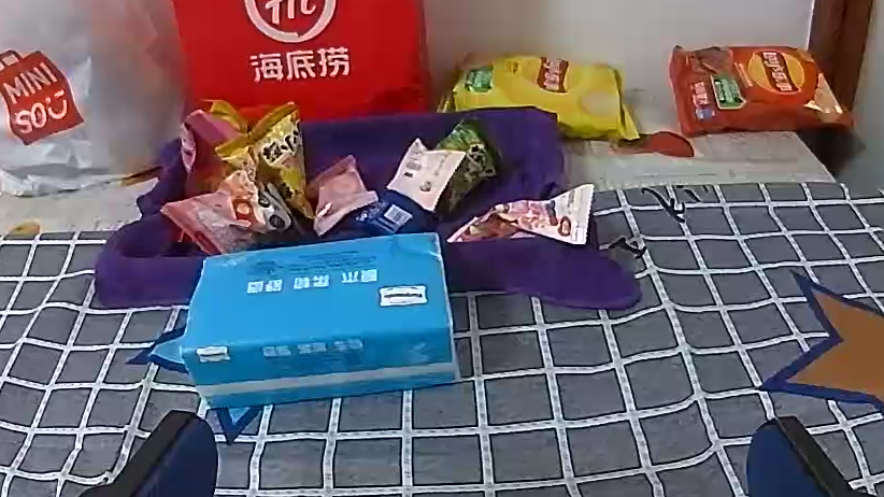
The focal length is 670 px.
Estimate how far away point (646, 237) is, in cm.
48.9
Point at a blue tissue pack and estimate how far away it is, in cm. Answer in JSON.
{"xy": [321, 321], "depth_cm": 35.6}
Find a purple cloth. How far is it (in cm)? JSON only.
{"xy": [148, 272], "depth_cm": 43.2}
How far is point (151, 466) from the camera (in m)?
0.087
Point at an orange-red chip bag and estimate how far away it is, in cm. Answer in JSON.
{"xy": [756, 89], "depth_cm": 64.2}
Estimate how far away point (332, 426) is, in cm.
36.4
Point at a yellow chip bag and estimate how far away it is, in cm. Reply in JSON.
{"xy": [546, 89], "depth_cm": 63.3}
